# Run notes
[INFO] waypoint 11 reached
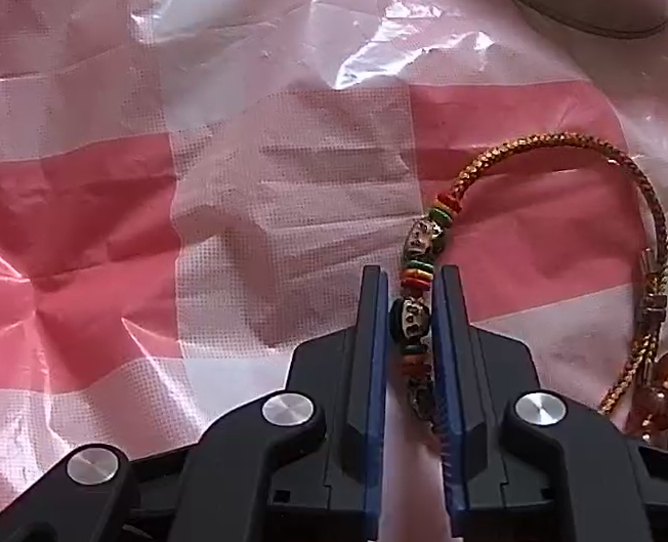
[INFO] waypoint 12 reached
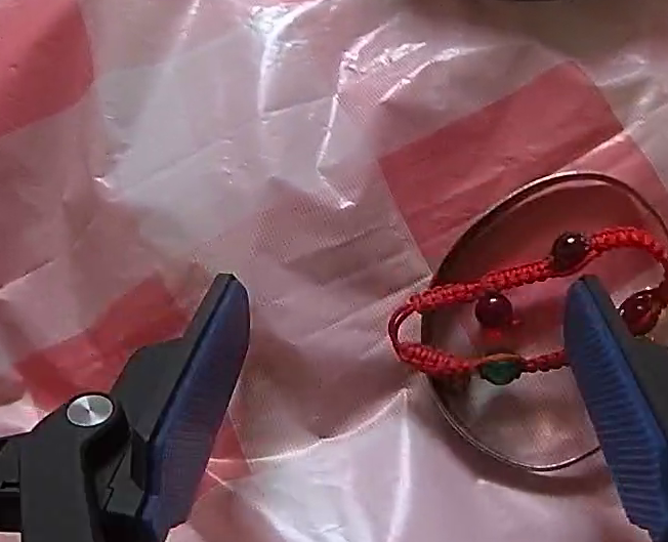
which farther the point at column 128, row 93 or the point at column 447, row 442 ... point at column 128, row 93
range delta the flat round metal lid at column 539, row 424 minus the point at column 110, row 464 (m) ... 0.048
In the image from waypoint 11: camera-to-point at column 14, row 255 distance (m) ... 0.129
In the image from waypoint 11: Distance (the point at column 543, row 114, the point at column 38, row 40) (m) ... 0.124
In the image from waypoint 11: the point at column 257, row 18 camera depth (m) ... 0.136
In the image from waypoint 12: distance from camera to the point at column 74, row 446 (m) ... 0.078
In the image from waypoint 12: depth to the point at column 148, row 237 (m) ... 0.143
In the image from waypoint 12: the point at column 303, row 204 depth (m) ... 0.140
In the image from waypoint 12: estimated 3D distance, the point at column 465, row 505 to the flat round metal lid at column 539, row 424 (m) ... 0.023
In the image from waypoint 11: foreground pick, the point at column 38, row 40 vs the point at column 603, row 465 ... point at column 603, row 465
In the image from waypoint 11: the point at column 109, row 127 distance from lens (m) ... 0.128
